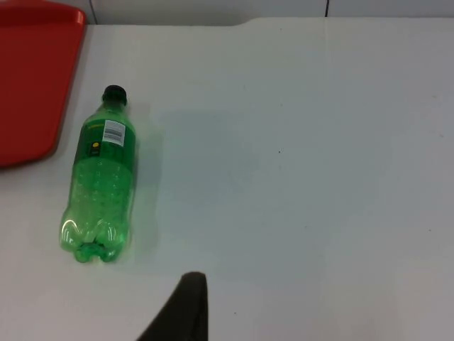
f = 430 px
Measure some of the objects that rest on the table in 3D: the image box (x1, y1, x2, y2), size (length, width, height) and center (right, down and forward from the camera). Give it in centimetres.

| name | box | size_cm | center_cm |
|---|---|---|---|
| green plastic bottle | [60, 85, 135, 262] | [23.9, 6.0, 5.9] | [-13.4, -1.0, 49.4] |

